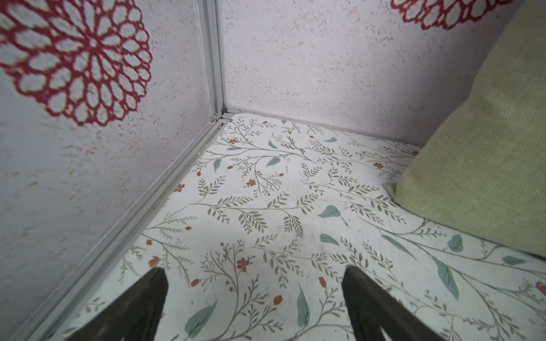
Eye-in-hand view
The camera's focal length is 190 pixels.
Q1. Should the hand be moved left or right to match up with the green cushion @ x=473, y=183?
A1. right

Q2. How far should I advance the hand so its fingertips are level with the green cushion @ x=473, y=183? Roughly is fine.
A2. 0.10 m

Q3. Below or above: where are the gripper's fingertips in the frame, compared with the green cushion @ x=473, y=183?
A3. below

